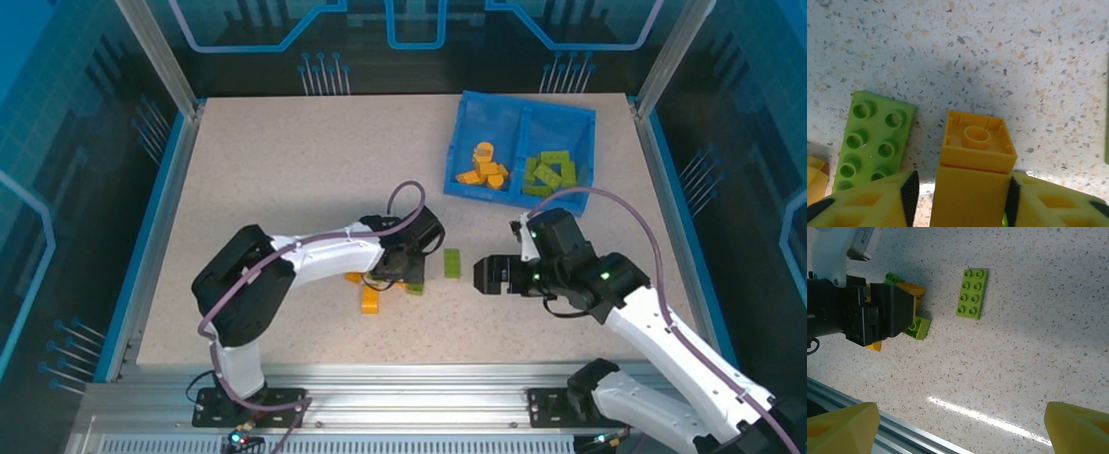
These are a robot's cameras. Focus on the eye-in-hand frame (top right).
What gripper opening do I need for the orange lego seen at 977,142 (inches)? It's about 1.2 in across.
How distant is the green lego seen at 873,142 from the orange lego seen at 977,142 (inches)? Straight line: 2.2 in.
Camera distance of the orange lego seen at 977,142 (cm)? I'd estimate 7.7 cm.
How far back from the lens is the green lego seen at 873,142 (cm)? 9.5 cm.
